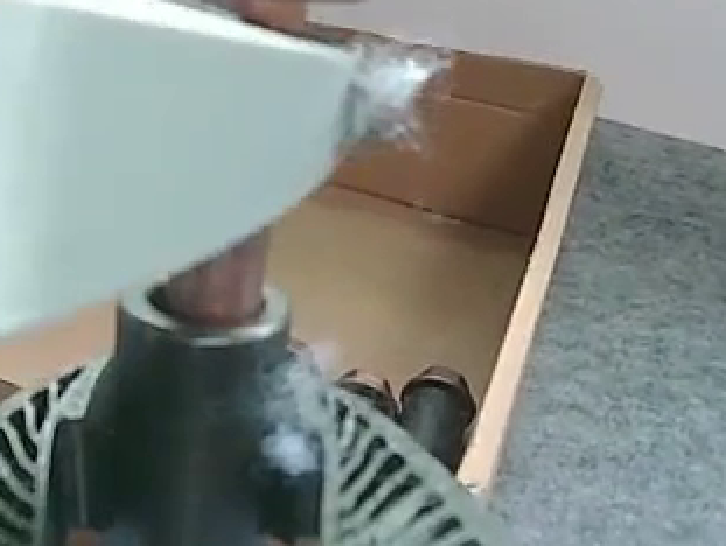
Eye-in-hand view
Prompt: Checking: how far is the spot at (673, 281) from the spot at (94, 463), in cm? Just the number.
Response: 29.2

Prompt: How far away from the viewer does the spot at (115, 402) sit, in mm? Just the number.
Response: 111

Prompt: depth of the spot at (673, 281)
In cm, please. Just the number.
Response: 37.3

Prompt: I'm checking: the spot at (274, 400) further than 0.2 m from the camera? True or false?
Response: False.

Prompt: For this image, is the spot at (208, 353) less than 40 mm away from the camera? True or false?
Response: False.

